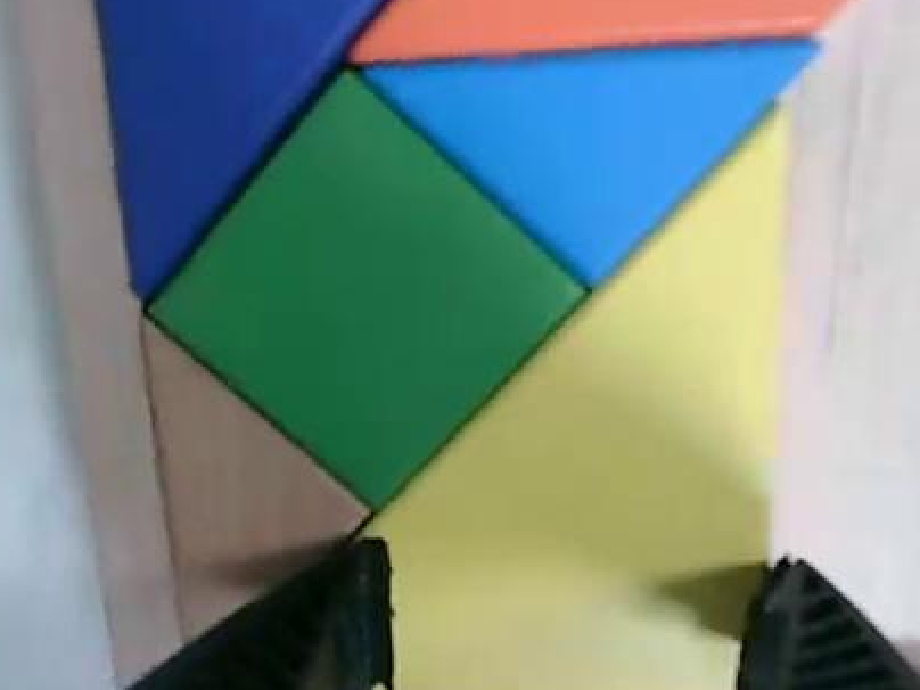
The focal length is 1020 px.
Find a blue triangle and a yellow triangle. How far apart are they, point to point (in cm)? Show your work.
Blue triangle: at (588, 146), depth ≈ 12.8 cm
Yellow triangle: at (579, 545), depth ≈ 14.3 cm
Offset in the image plane ≈ 5.2 cm
Depth offset = 14.3 - 12.8 = 1.5 cm
Distance = √(offset in the image plane² + depth offset²) = √(5.2² + 1.5²) = 5.4 cm
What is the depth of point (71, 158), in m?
0.134
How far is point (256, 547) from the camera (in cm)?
14.7
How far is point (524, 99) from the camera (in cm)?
12.7
